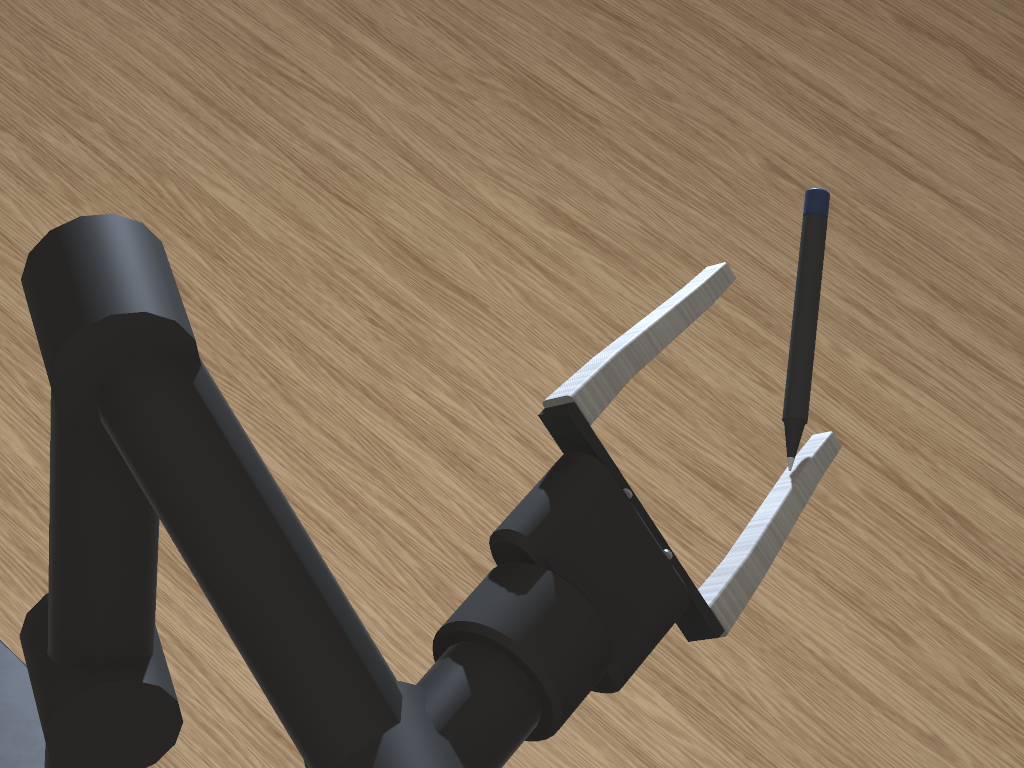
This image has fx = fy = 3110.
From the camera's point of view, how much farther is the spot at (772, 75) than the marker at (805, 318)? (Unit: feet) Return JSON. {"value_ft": 8.1}
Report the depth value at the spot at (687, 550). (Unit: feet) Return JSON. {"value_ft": 10.5}
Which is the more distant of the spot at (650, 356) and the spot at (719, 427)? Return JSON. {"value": "spot at (719, 427)"}
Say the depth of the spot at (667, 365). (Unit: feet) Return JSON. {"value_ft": 11.3}
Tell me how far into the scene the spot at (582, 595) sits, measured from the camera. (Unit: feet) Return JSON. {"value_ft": 4.3}
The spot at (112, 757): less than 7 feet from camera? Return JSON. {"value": true}
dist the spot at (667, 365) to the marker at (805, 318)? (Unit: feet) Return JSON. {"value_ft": 6.5}
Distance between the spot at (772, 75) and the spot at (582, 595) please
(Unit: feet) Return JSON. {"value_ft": 8.8}
